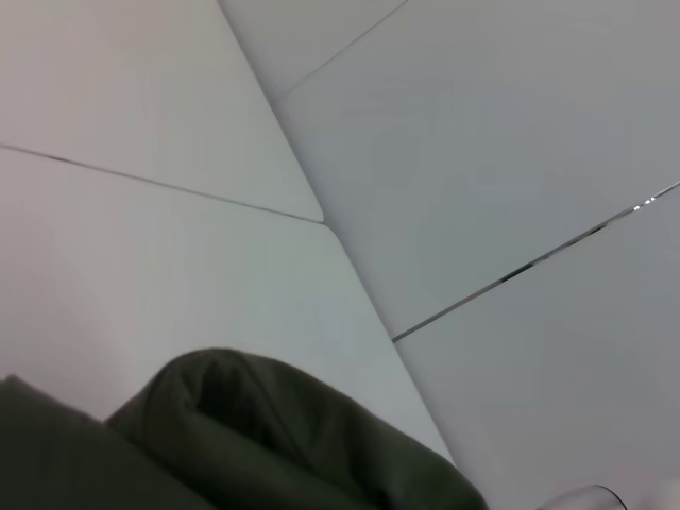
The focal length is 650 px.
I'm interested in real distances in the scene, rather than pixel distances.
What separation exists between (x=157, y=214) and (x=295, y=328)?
0.590ft

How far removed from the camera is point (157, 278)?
0.48m

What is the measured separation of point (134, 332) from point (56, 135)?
6.26 inches

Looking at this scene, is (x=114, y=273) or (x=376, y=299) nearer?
(x=114, y=273)

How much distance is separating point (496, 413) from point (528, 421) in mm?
38

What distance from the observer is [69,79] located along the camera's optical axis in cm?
52.3

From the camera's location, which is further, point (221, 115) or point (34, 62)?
point (221, 115)

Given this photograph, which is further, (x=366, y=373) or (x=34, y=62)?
(x=366, y=373)

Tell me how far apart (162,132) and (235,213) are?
0.341 feet

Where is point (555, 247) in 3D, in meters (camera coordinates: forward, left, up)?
(0.772, -0.264, 0.014)

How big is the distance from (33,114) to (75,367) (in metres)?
0.20

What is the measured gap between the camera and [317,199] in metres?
0.90

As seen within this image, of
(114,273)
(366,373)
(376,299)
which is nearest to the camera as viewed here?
(114,273)

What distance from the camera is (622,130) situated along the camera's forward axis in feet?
2.44

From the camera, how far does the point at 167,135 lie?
2.019 feet

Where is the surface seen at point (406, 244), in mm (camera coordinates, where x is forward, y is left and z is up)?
(847, -96, 19)

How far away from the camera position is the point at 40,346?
354mm

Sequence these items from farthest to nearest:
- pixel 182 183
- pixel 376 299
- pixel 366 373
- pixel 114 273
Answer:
pixel 376 299, pixel 366 373, pixel 182 183, pixel 114 273

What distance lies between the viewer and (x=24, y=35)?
19.81 inches

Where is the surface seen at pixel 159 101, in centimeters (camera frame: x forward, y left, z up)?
(64.1, 17.0, 15.5)

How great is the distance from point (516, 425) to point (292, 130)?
0.49m

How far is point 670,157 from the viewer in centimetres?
72.2

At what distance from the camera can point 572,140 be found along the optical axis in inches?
30.12
